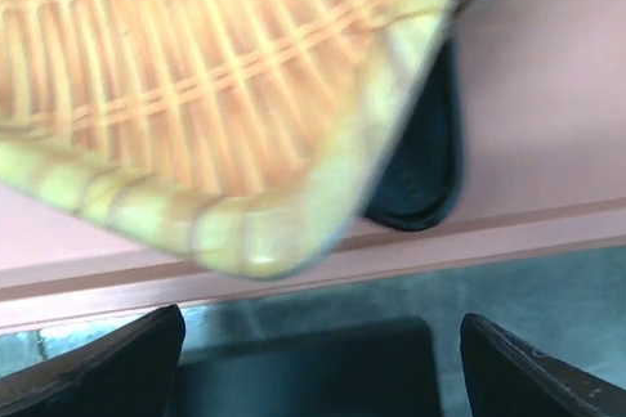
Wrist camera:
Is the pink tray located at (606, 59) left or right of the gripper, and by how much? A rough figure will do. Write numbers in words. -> right: three inches
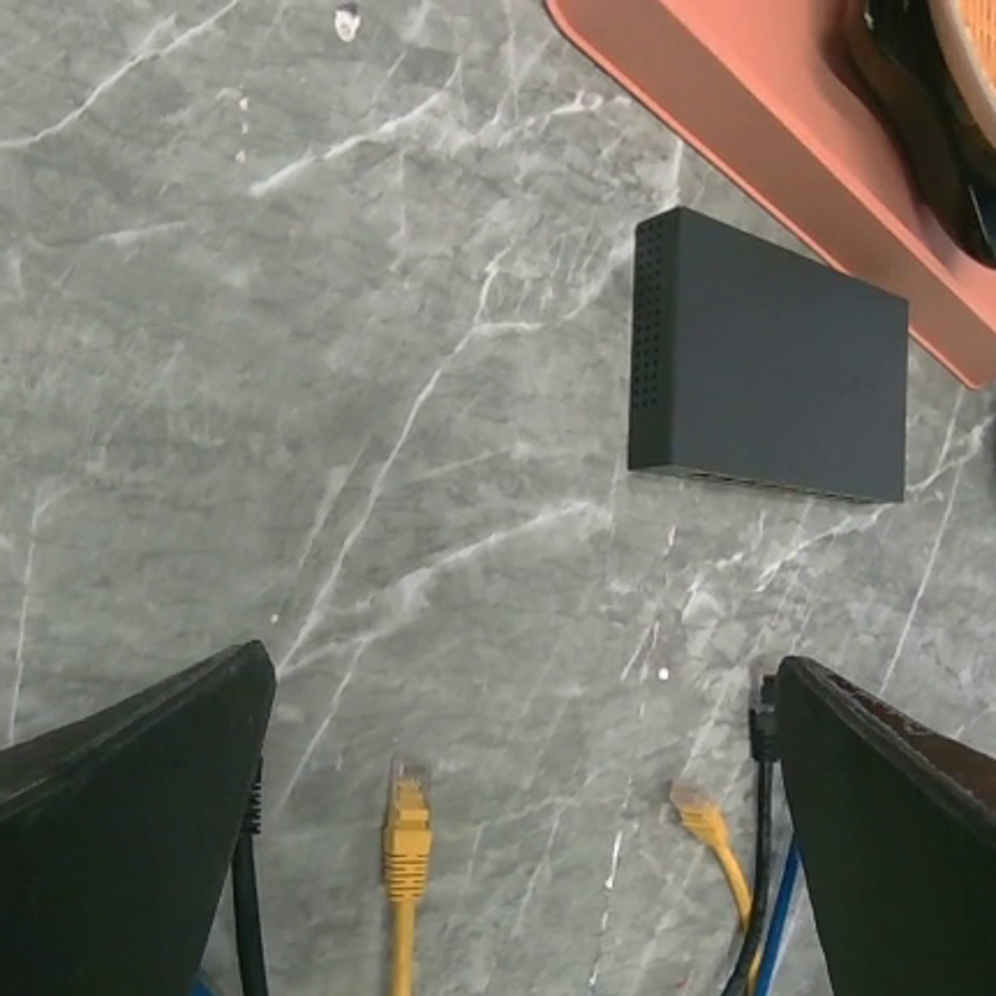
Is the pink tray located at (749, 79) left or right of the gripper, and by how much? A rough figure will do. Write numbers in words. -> right: three inches
